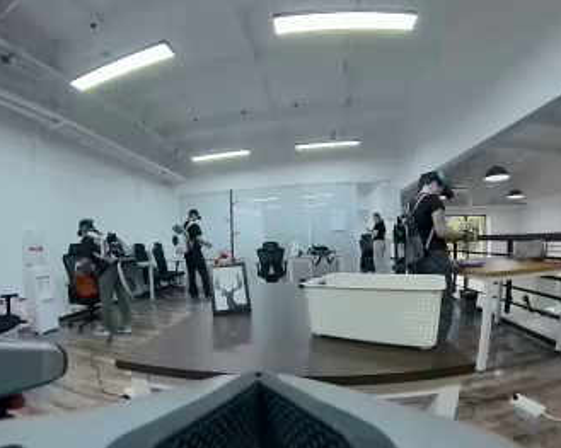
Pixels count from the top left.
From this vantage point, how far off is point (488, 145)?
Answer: Estimated at 292.6 cm.
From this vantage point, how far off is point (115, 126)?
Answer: Estimated at 396.9 cm.
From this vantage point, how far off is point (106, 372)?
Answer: Estimated at 170.6 cm.
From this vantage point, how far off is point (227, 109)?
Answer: Estimated at 487.4 cm.
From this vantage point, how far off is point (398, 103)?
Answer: Estimated at 465.6 cm.
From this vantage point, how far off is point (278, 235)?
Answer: Estimated at 567.4 cm.
